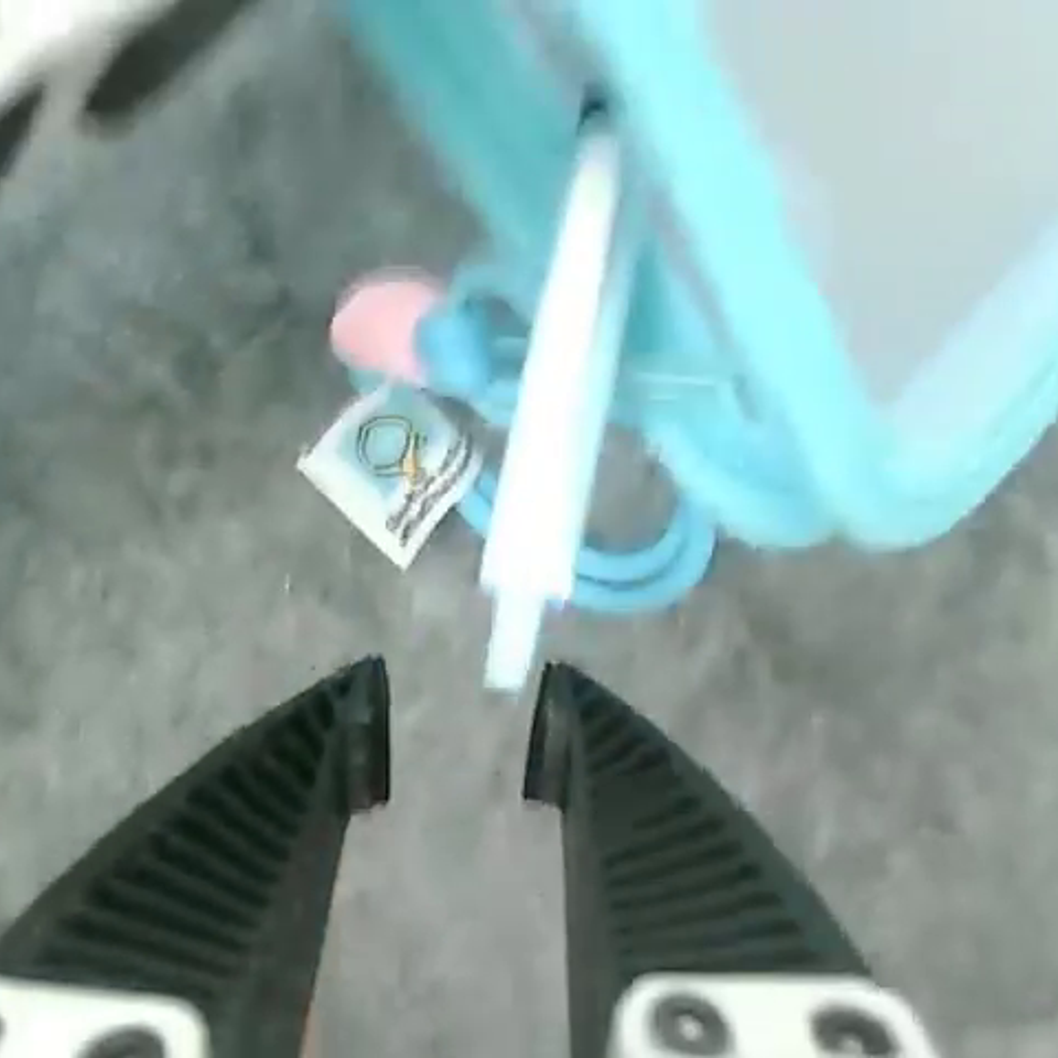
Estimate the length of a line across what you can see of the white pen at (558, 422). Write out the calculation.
Real size ≈ 6.2 cm
Opposite edges: (501, 689), (619, 144)
Size in pixels = √((619 − 501)² + (689 − 144)²) = 558 px
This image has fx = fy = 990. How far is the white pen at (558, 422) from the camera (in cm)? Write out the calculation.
Depth = focal length × real size / size in pixels = 990 × 6.2 / 558 = 11.0 cm
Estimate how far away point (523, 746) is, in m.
0.22
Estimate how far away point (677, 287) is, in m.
0.12
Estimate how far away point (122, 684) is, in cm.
21.0
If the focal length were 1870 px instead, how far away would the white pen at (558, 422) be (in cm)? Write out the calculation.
Depth = focal length × real size / size in pixels = 1870 × 6.2 / 558 = 20.8 cm
